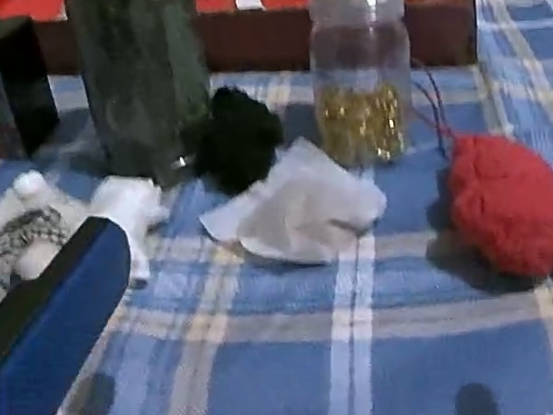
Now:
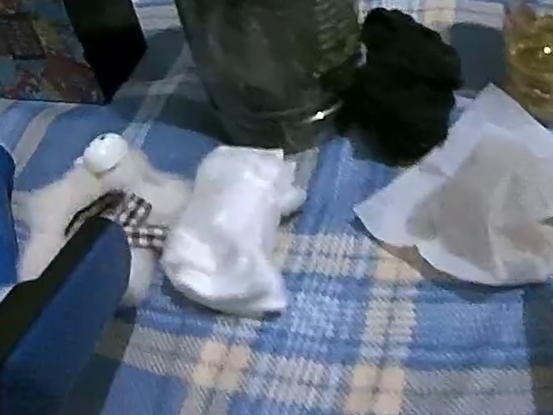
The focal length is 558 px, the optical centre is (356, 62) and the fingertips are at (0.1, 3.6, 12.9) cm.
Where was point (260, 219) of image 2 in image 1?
[133, 219]
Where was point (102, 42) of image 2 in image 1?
[26, 116]
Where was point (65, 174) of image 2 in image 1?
out of view
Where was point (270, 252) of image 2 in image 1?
[139, 240]
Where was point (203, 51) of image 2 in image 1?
[102, 121]
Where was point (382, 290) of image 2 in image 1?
[217, 269]
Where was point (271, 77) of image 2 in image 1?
[147, 135]
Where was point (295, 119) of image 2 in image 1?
[164, 164]
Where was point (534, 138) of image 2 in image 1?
[328, 171]
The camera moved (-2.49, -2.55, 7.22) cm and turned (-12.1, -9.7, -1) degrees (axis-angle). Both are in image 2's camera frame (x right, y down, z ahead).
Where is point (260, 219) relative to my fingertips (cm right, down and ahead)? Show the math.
In image 1: (133, 219)
Lens distortion: too large to triangulate
Estimated depth ≈ 13.6 cm
Right of the camera ≈ -2.4 cm
Down from the camera ≈ 4.0 cm
Offset = (right, down, depth) − fingertips = (-2.4, 4.0, 13.6) − (0.1, 3.6, 12.9) = (-2.5, 0.4, 0.7) cm
Between the fingers? maybe
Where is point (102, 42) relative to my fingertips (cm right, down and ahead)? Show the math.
In image 1: (26, 116)
Lens distortion: too large to triangulate
Estimated depth ≈ 20.8 cm
Right of the camera ≈ -10.2 cm
Down from the camera ≈ -0.8 cm
Offset = (right, down, depth) − fingertips = (-10.2, -0.8, 20.8) − (0.1, 3.6, 12.9) = (-10.3, -4.4, 7.9) cm
Between the fingers? no
